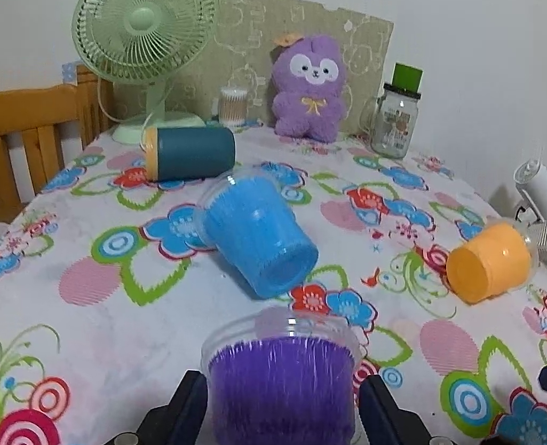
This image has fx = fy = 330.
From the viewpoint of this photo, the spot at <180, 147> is 37.1 cm away.
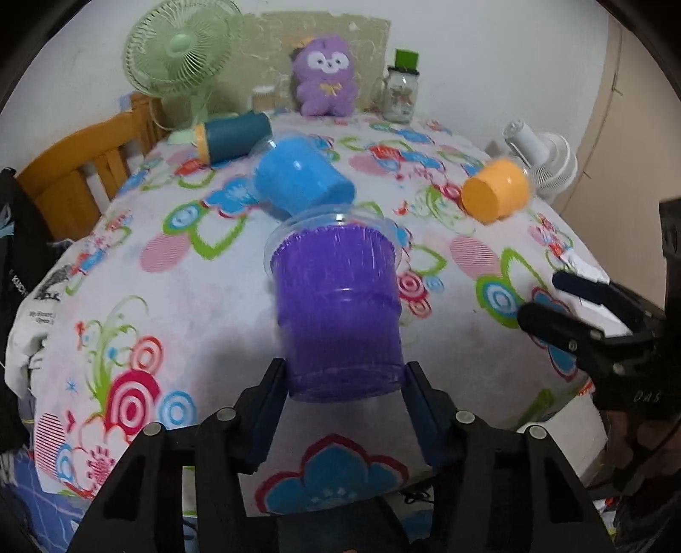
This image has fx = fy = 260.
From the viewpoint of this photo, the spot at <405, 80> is 40.8 cm away.
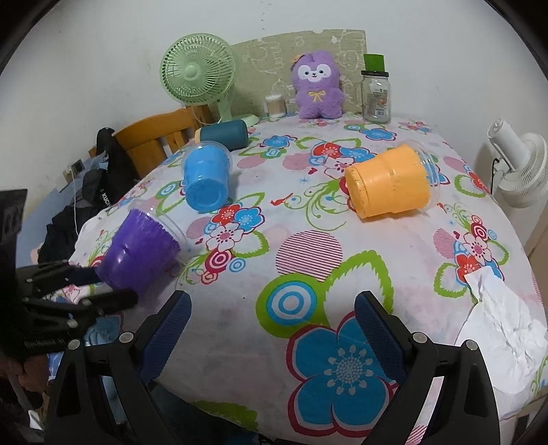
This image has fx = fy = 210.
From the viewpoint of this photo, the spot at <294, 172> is 29.5 cm away.
